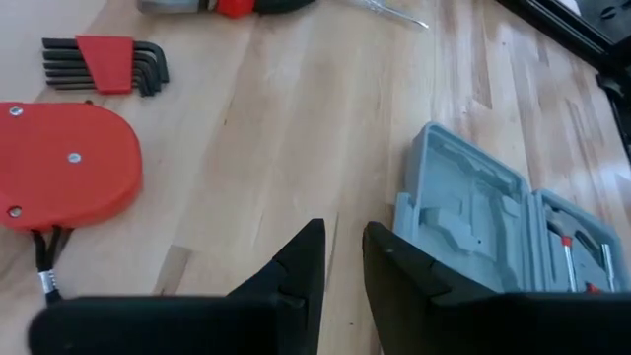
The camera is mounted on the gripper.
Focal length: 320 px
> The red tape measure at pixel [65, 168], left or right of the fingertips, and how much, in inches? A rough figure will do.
5 left
